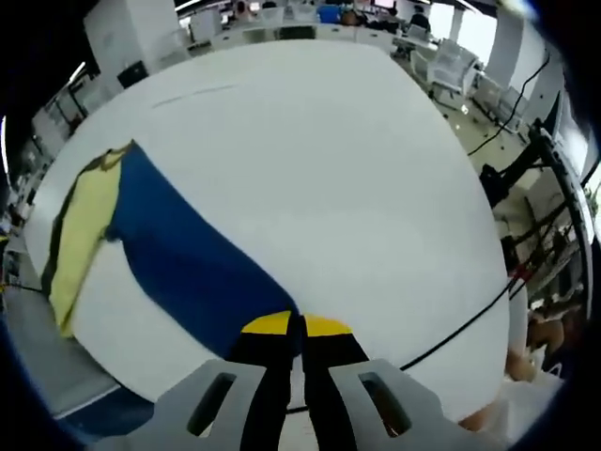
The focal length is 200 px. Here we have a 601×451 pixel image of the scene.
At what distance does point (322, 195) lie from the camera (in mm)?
197

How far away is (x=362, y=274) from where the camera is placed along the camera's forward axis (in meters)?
0.159

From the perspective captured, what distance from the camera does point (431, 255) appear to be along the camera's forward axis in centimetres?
16.1

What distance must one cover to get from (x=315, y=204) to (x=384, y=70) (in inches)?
19.80

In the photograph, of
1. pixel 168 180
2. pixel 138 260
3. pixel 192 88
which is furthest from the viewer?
pixel 192 88

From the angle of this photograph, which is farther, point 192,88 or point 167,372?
point 192,88

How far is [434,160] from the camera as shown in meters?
0.218

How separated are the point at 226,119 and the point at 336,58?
426mm

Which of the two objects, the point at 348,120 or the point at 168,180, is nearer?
the point at 168,180

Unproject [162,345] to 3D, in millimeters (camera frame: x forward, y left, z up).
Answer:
(133, 128, -114)

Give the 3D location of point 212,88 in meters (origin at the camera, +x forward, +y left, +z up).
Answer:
(0.362, 0.200, 0.327)

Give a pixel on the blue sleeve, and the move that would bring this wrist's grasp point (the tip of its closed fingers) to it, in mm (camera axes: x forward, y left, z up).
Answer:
(188, 268), offset (34, 111, 16)

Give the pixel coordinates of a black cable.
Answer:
(462, 327)

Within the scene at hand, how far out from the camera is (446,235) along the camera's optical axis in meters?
0.168

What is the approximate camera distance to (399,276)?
155 millimetres

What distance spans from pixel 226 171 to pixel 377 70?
0.490 meters

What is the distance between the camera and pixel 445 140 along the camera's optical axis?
23.9 centimetres

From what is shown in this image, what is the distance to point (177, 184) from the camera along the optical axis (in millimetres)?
219

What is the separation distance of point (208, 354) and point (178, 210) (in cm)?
15.4
